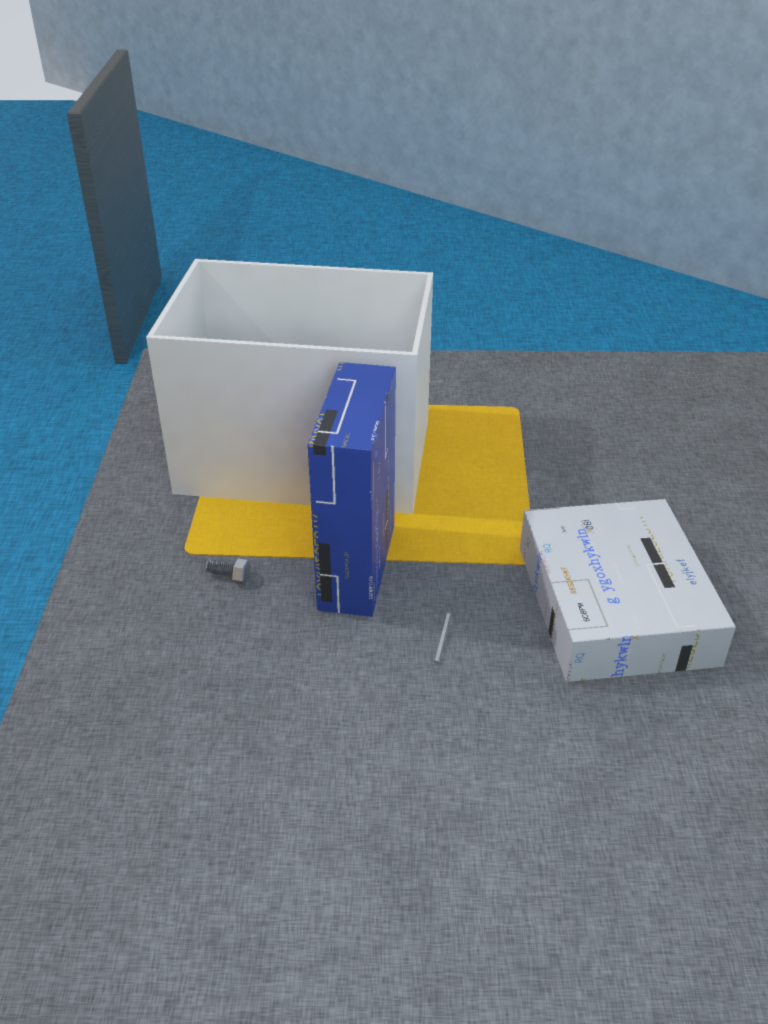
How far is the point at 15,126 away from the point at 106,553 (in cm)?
454.4

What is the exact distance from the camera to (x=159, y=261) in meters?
3.64

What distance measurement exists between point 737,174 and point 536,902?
316.3 centimetres

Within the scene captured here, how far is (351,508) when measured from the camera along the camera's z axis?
0.99 meters

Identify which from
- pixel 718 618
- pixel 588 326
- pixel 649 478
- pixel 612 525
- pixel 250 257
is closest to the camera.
pixel 718 618

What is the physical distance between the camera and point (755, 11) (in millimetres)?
3121

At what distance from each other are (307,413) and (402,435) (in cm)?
11.1

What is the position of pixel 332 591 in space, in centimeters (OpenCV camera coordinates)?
(-5.5, 8.4, 106.2)

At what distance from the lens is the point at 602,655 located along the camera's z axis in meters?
0.99

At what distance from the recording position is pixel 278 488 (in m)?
1.22

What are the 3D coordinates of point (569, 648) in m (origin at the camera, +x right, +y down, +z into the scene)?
(0.182, 0.134, 0.984)

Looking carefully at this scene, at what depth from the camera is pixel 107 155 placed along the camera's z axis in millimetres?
2967

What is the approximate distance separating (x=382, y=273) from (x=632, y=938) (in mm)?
793

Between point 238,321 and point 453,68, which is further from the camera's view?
point 453,68

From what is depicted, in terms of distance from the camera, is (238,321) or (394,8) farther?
(394,8)

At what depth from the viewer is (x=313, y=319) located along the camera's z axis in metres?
1.28

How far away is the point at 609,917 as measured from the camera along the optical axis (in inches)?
32.09
